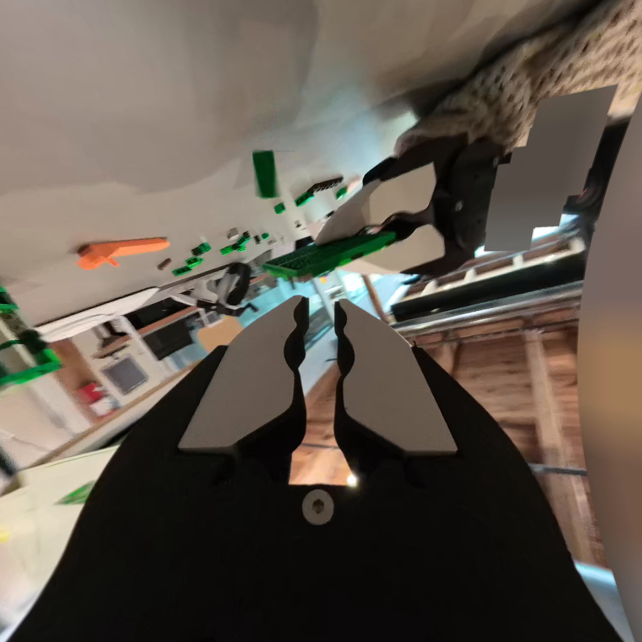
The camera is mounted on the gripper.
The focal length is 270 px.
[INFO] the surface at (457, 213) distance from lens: 173 mm.
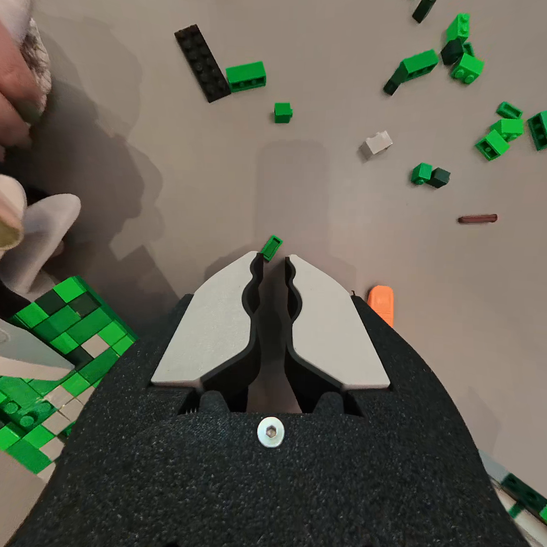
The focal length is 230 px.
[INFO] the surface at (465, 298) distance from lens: 156 mm.
